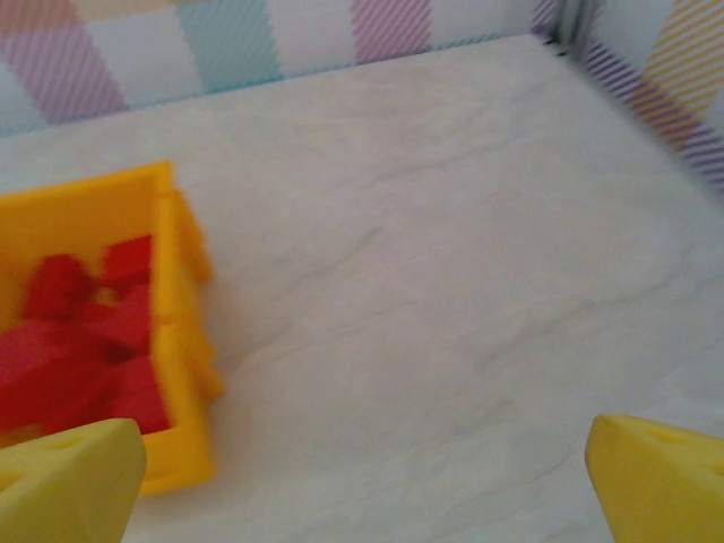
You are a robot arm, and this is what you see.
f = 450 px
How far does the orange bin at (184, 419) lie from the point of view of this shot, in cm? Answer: approximately 19.3 cm
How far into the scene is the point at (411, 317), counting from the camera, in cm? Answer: approximately 27.9 cm
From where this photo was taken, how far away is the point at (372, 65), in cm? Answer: approximately 48.1 cm
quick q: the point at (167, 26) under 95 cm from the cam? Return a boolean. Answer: true
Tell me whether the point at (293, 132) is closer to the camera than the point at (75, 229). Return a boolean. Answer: false
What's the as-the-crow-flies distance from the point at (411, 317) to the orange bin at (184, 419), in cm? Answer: approximately 14.3 cm
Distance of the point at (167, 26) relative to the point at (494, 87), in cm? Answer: approximately 33.1 cm
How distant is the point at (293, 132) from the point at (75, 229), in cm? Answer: approximately 20.7 cm
